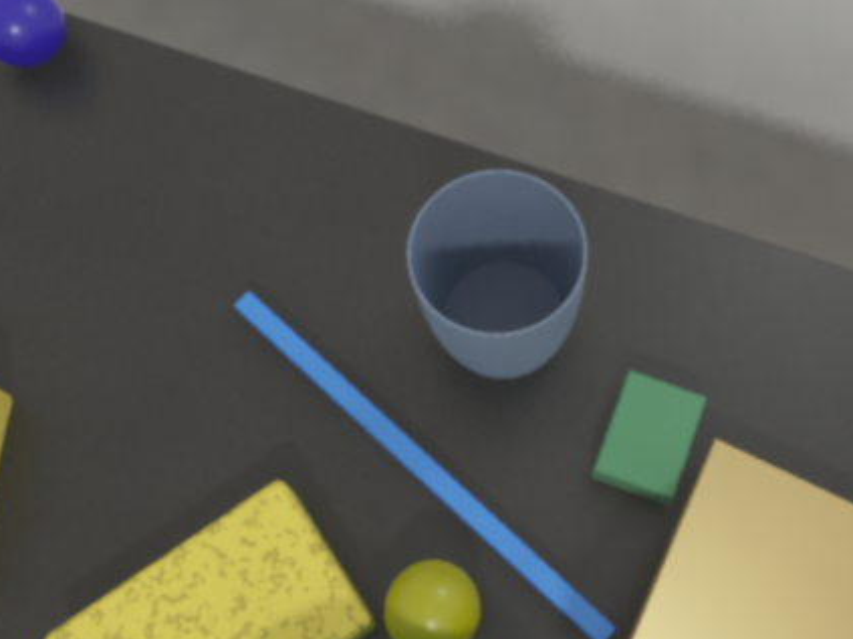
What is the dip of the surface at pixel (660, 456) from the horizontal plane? Around 0°.
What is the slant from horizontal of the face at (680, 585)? Around 25°.
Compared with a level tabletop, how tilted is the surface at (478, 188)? Around 89°.
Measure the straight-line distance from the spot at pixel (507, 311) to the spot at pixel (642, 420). Around 8.5 cm.
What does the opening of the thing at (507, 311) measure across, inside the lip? Around 7.1 cm.
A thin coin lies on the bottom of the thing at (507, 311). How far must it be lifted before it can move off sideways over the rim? Around 8.5 cm.
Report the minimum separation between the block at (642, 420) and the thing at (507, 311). Around 3.2 cm.
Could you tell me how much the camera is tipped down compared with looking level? Around 70°.
